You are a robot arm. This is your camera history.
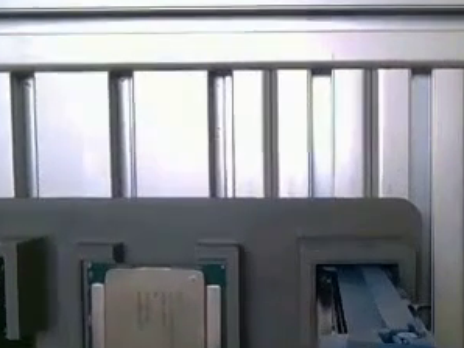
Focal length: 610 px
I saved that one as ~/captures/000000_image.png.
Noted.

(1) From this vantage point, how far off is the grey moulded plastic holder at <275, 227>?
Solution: approx. 9.3 inches
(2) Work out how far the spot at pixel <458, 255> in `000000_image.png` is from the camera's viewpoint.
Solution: approx. 9.3 inches
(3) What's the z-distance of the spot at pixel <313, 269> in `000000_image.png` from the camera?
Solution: approx. 8.5 inches
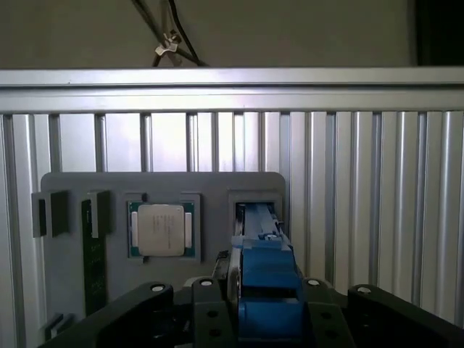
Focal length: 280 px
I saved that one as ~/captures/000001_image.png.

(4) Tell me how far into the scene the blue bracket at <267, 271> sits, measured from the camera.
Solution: approx. 4.0 inches
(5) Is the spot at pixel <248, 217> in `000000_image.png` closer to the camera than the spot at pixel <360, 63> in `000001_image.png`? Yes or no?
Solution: yes
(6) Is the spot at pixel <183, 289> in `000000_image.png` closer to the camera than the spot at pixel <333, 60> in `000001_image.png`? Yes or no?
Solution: yes
